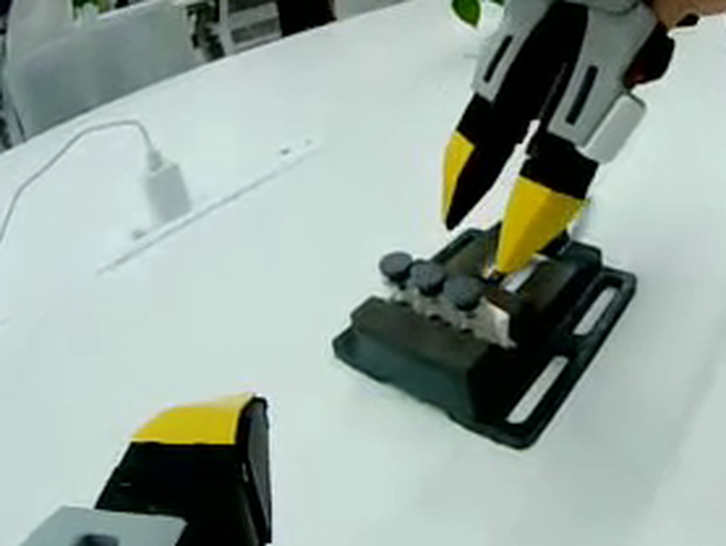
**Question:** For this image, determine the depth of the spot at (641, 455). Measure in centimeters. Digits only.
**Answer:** 23.1

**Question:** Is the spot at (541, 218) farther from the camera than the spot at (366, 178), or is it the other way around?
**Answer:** spot at (366, 178)

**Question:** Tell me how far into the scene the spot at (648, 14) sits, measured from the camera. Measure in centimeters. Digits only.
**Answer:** 18.2

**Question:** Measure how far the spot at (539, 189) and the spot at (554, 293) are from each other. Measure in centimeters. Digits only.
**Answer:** 9.1

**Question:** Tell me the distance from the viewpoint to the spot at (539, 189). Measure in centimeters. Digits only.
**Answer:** 22.9

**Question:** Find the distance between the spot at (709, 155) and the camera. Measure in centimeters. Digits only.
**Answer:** 45.0

